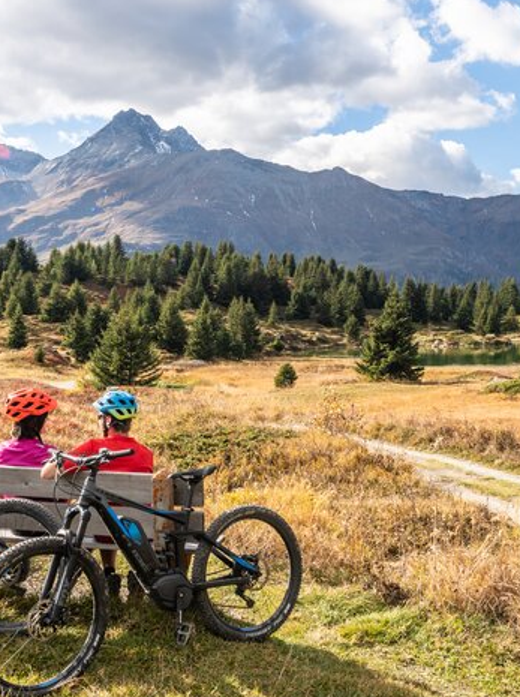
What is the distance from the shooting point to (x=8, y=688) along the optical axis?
4570 mm

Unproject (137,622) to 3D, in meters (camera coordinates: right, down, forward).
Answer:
(-1.22, 2.72, 6.02)

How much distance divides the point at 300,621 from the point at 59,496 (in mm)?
3036

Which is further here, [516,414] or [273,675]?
[516,414]

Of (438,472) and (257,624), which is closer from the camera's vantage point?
(257,624)

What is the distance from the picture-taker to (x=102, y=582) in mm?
5073

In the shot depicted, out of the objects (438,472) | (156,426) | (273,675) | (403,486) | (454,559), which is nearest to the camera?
(273,675)

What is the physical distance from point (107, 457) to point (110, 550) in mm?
1528

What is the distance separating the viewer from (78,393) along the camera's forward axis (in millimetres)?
40961

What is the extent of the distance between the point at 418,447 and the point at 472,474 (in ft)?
14.4

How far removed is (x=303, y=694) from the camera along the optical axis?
5073mm

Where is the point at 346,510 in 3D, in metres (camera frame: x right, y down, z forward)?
(1.58, 2.94, 10.91)

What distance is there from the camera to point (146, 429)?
22.2 metres

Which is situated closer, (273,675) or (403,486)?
(273,675)

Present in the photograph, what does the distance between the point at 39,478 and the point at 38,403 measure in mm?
980

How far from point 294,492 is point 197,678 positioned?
22.4 feet

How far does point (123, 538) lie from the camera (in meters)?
5.48

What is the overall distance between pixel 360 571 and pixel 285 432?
1212 centimetres

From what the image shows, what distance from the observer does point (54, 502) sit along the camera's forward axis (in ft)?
21.1

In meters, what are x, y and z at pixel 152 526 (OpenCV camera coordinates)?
(-1.04, 1.72, 5.83)

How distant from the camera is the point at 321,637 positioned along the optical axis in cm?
646

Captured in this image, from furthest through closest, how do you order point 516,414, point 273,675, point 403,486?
point 516,414 → point 403,486 → point 273,675

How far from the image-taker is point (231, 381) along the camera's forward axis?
207 feet
